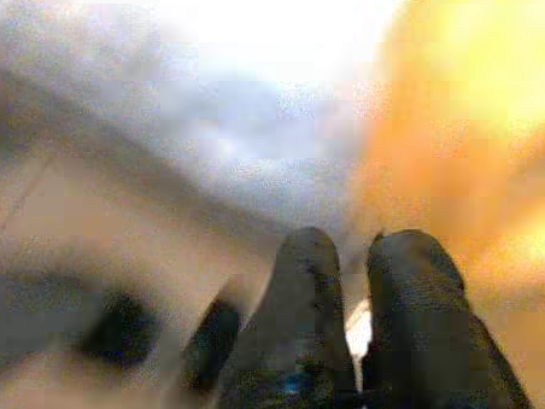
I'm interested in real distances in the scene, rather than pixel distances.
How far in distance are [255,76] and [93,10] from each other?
95 mm

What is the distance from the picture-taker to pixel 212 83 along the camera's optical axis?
0.226m

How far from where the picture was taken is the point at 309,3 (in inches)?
7.54

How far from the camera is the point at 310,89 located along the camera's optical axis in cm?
20.3

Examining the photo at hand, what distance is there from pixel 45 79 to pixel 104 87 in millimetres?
67

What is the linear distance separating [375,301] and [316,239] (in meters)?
0.020

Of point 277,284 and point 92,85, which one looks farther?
point 92,85

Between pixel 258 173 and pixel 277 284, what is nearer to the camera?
pixel 277 284

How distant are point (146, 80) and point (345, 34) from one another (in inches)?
4.35

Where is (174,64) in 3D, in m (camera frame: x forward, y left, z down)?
(0.233, 0.045, -0.065)

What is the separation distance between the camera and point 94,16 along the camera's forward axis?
24.8 cm

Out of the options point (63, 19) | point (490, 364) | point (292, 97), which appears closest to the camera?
point (490, 364)

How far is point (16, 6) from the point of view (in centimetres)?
28.0

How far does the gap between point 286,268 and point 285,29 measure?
0.144 m

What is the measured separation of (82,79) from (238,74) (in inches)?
4.70

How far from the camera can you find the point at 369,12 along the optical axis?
0.180 m

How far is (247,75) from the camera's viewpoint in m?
0.214

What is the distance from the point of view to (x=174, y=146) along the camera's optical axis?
27.4 cm

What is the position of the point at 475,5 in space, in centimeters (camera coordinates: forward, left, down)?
(15.5, -6.6, -6.5)

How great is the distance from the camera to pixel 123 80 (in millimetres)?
262

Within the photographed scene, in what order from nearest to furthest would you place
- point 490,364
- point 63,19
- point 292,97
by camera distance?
point 490,364
point 292,97
point 63,19

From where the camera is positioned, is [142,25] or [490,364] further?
[142,25]

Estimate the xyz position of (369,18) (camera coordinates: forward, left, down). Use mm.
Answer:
(180, -36, -69)
